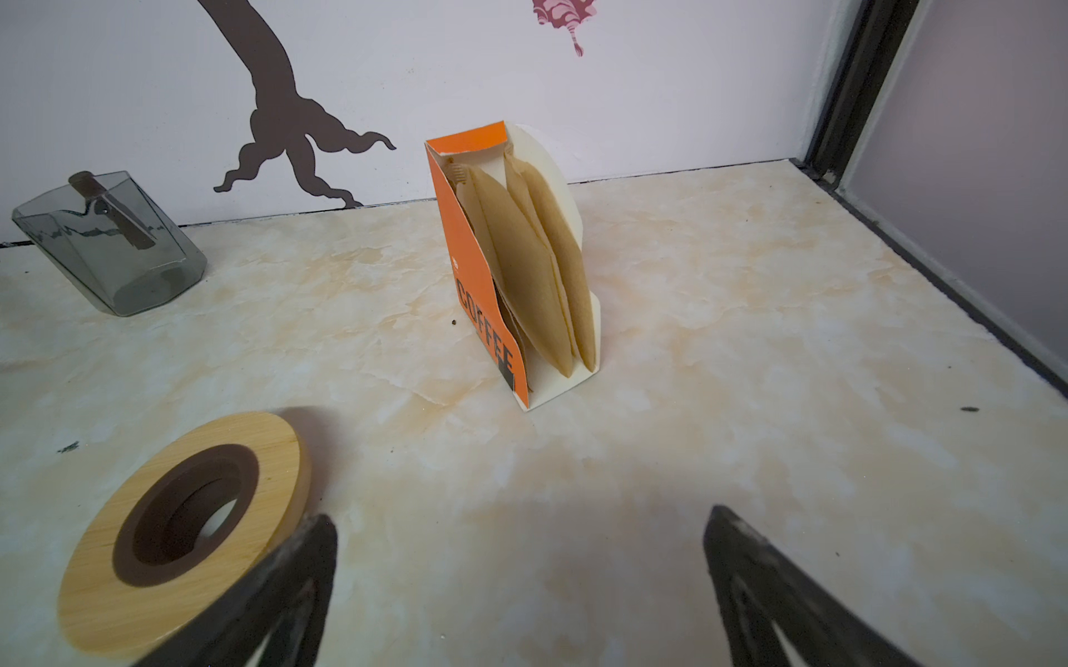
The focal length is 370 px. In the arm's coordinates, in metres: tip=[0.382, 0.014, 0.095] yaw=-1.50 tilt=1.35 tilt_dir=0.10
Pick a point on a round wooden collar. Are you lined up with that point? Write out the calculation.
Round wooden collar: pixel (146, 575)
Spot straight below the gripper: (542, 627)
Gap right in the image ≈ -0.163 m
Gap up in the image ≈ 0.017 m
Image right, in the arm's axes = (cos(yaw), sin(yaw)) = (cos(-1.50), sin(-1.50)) = (0.071, -0.997)
Image up, in the arm's axes = (-sin(yaw), cos(yaw)) = (0.997, 0.071)
Move = gap right × image right + gap up × image up = -0.163 × (0.071, -0.997) + 0.017 × (0.997, 0.071) = (0.005, 0.164) m
Goal = tip + move = (0.382, 0.014) + (0.005, 0.164) = (0.387, 0.178) m
Length of the move = √(0.005² + 0.164²) = 0.164 m
Lined up (within 0.02 m)? 0.164 ≥ 0.02, so no
